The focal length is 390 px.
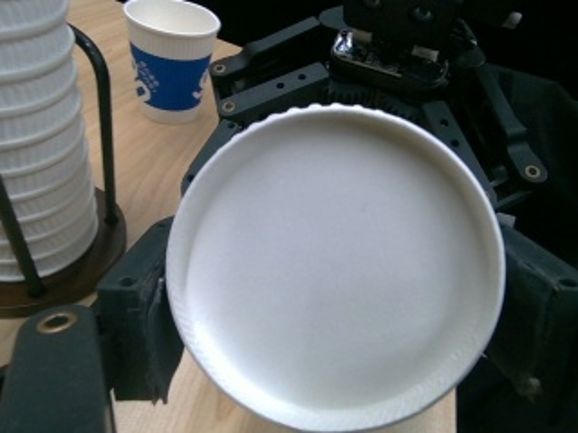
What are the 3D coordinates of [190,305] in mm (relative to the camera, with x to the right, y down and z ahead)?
(-19, 18, 77)

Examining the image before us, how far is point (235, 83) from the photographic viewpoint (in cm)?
16.8

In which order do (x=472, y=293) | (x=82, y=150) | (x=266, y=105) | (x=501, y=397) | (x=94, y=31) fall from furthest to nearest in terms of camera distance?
(x=94, y=31) > (x=501, y=397) > (x=82, y=150) > (x=266, y=105) > (x=472, y=293)

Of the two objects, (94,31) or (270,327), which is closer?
(270,327)

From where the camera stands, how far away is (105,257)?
24.0 cm

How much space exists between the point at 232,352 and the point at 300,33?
0.473 ft

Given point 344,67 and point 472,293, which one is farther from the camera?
point 344,67

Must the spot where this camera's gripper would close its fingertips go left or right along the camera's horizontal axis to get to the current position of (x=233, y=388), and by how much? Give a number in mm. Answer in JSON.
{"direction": "left", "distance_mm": 19}

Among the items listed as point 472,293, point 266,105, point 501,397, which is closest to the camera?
point 472,293

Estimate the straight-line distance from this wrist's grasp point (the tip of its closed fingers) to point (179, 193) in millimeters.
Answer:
220

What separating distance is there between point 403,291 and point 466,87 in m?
0.123

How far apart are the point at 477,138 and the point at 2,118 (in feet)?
0.627

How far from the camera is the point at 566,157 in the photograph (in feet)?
0.865

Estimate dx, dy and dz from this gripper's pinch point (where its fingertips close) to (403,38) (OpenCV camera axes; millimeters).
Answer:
(39, -80, 47)

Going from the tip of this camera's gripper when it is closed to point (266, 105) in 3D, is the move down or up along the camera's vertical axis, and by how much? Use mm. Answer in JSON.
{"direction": "up", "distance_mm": 51}

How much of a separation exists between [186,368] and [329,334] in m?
0.164

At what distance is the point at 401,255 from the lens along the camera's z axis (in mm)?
75

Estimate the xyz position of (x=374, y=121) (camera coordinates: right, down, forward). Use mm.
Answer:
(15, -17, 70)

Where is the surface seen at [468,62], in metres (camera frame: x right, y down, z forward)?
(0.073, -0.063, 0.160)

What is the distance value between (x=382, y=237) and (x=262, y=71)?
0.122 metres

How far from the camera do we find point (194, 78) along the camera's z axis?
1.162 ft

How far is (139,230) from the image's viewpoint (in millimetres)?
275

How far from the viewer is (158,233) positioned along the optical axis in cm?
8.7

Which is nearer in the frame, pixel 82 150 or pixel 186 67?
pixel 82 150

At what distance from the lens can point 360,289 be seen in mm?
76

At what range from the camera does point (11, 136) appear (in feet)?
0.522

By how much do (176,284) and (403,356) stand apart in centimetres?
4.6
